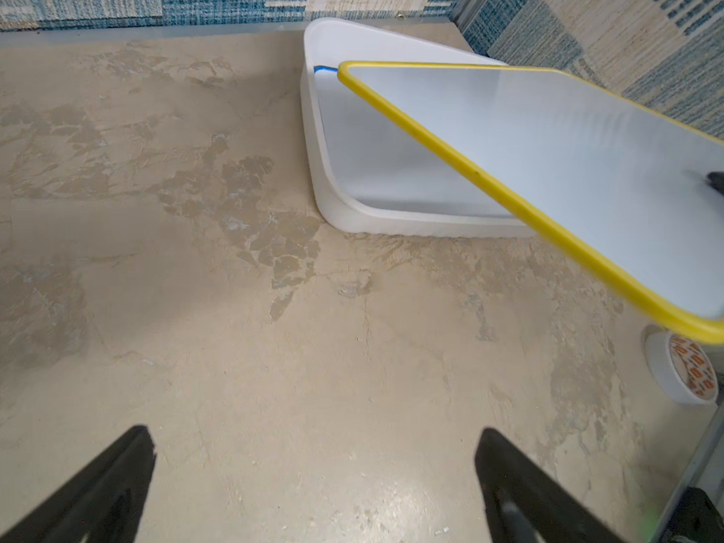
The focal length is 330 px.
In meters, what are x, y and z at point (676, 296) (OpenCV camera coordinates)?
(0.119, 0.008, 0.145)

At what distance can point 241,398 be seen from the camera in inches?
10.64

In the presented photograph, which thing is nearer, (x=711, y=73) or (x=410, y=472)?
(x=410, y=472)

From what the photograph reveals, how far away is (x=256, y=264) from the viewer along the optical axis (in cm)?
31.2

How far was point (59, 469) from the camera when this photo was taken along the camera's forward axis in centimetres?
20.5

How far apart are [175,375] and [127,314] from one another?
62mm

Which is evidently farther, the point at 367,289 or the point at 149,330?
the point at 367,289

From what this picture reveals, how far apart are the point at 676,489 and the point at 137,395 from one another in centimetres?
60.0

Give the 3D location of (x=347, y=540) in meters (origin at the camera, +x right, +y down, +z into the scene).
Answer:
(-0.013, 0.200, 0.274)

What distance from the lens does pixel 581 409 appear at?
434mm

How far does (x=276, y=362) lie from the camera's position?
11.49 inches

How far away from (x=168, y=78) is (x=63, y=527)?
1.329 ft

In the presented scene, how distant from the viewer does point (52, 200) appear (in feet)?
0.821

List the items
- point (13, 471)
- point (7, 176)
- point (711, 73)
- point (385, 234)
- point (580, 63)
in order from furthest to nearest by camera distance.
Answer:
point (580, 63)
point (711, 73)
point (385, 234)
point (7, 176)
point (13, 471)

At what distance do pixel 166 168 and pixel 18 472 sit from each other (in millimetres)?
248

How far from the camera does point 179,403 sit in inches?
9.80

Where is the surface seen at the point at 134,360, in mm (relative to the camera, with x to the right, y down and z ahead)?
(-180, 66, 244)

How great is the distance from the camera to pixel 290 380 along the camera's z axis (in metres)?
0.293

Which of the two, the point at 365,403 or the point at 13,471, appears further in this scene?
the point at 365,403

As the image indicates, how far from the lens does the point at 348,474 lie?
0.290 m

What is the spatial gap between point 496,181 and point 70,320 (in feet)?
1.013

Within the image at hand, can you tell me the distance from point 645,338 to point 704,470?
154 millimetres

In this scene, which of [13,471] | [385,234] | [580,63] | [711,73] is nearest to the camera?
[13,471]
